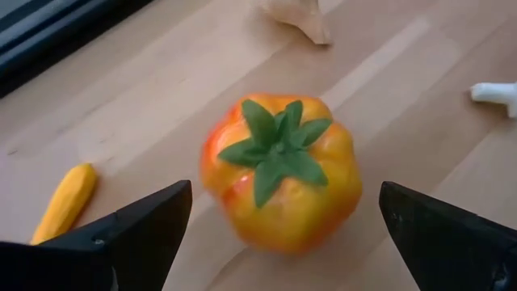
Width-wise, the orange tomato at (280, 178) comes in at 63 mm.
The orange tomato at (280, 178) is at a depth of 105 mm.
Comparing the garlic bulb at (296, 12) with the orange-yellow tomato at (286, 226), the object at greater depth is the garlic bulb.
